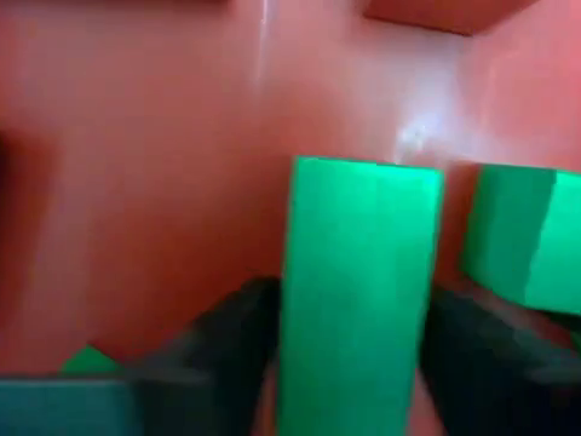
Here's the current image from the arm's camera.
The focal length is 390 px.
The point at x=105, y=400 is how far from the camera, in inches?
Looks like 1.4 in.

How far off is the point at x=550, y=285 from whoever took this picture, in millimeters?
Looks like 79 mm.

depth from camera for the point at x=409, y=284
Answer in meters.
Somewhere near 0.079 m.

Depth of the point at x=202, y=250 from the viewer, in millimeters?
Close to 105 mm.

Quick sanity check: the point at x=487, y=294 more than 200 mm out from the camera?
no

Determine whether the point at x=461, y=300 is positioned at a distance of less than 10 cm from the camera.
yes

